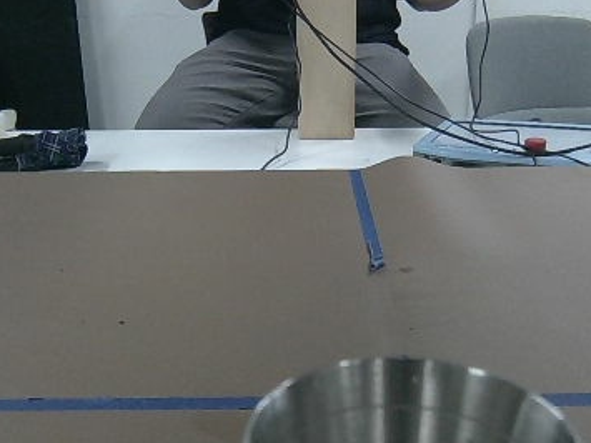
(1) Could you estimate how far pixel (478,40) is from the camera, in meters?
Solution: 2.063 meters
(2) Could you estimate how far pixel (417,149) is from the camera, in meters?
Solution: 1.135 meters
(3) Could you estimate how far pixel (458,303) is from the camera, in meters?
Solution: 0.432 meters
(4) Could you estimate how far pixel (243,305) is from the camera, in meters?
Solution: 0.434 meters
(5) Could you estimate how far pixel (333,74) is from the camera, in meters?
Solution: 1.274 meters
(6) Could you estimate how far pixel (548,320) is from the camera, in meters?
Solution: 0.410 meters
